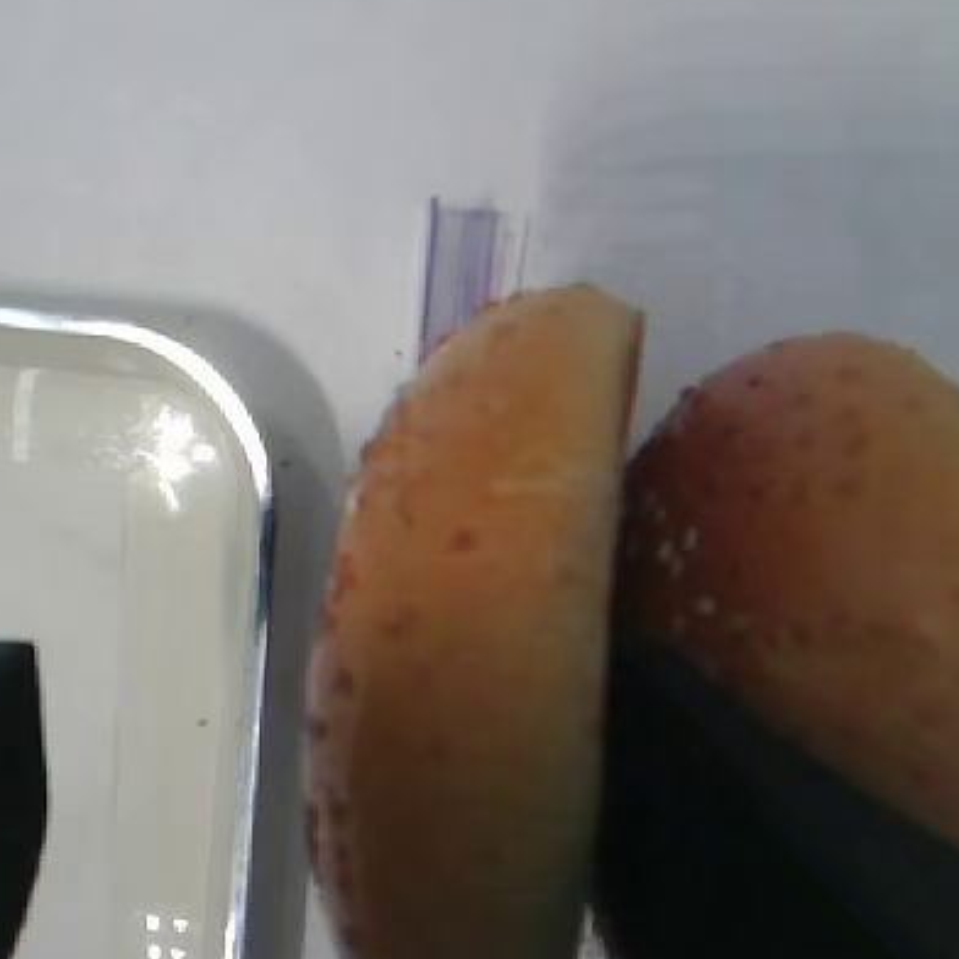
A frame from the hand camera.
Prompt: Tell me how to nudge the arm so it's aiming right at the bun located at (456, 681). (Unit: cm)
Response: Right by 1.2 centimetres / up by 1.5 centimetres

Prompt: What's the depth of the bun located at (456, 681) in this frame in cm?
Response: 10.0 centimetres

